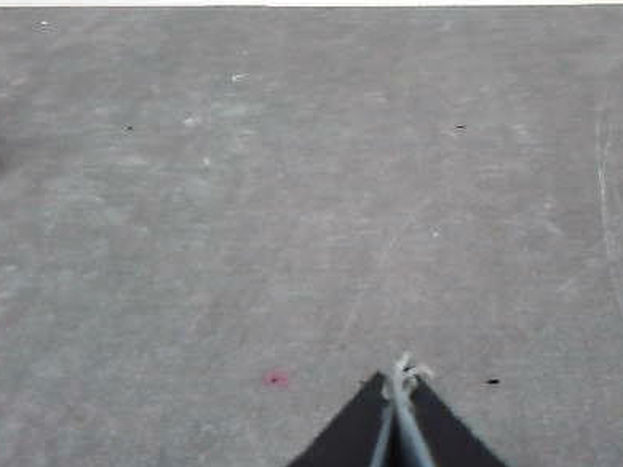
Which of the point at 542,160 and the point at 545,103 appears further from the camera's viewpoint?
the point at 545,103

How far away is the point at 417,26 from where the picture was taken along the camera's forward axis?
2.196 feet

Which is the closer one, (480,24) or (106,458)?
(106,458)

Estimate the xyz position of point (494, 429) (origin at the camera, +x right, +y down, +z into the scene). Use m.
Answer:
(0.069, 0.074, 0.264)

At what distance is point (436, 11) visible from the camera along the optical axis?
0.701 meters

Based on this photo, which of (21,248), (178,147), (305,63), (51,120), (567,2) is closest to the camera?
(21,248)

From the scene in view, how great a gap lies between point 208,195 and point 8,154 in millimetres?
145

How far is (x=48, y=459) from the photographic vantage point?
27.3 centimetres

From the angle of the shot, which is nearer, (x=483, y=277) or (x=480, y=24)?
(x=483, y=277)

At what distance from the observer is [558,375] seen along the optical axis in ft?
0.934

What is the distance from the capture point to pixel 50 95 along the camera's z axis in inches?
22.26

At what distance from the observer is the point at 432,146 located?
46.3 centimetres

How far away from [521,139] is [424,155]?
69 millimetres

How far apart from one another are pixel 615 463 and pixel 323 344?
12.7 cm

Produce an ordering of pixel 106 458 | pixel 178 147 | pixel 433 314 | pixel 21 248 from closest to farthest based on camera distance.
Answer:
pixel 106 458
pixel 433 314
pixel 21 248
pixel 178 147

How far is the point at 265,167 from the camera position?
1.478 ft

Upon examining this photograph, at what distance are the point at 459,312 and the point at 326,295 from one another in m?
0.063

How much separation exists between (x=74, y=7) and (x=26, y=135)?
293mm

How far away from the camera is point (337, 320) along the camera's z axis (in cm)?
32.4

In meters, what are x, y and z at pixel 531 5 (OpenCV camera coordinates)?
(0.217, -0.226, 0.700)

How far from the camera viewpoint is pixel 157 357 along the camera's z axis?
313 millimetres

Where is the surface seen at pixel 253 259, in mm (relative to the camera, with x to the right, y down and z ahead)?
(-29, 13, 368)

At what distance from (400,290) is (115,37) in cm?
44.0
